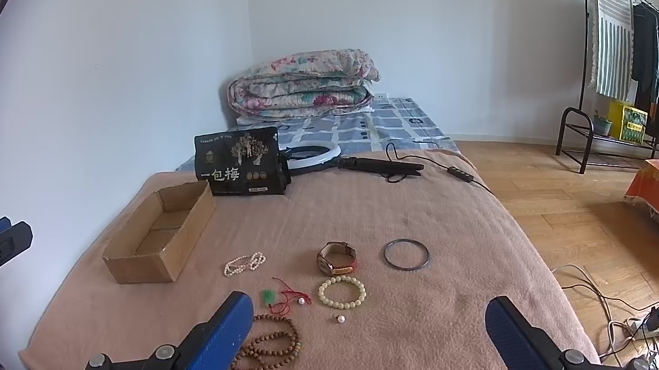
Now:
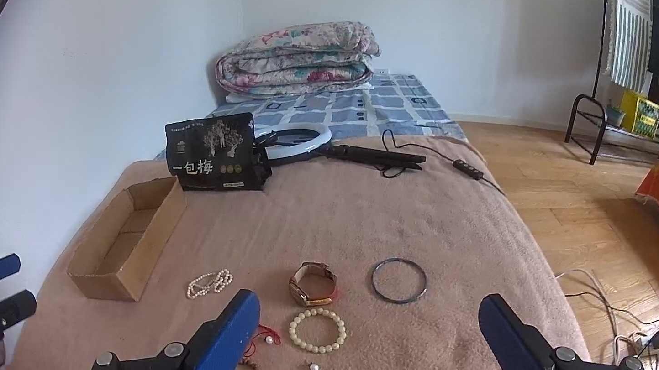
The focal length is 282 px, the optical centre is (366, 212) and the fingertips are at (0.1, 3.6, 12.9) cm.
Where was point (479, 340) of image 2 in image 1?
[475, 294]
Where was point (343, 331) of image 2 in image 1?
[363, 291]
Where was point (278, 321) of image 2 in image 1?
[308, 288]
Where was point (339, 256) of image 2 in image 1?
[356, 240]
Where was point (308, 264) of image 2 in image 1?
[331, 243]
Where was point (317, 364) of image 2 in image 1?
[343, 316]
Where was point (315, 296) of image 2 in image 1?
[339, 266]
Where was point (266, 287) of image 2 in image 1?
[296, 264]
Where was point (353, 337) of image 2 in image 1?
[372, 296]
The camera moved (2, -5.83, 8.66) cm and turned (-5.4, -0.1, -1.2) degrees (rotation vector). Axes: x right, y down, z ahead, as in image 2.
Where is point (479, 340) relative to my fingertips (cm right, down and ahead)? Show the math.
Match in image 1: (475, 294)
Lens distortion: too large to triangulate
Depth by eye ≈ 26.8 cm
Right of the camera ≈ 12.4 cm
Down from the camera ≈ 14.1 cm
Offset = (right, down, depth) - fingertips = (12.4, 14.1, 26.8) - (0.1, 3.6, 12.9) = (12.3, 10.5, 13.9) cm
Would closing now pinch that exact spot? no
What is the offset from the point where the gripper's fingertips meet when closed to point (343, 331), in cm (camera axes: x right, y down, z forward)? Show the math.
Match in image 1: (363, 291)
Lens distortion: too large to triangulate
Depth by eye ≈ 28.6 cm
Right of the camera ≈ -2.5 cm
Down from the camera ≈ 13.0 cm
Offset = (right, down, depth) - fingertips = (-2.5, 13.0, 28.6) - (0.1, 3.6, 12.9) = (-2.6, 9.4, 15.7) cm
Would closing now pinch that exact spot? no
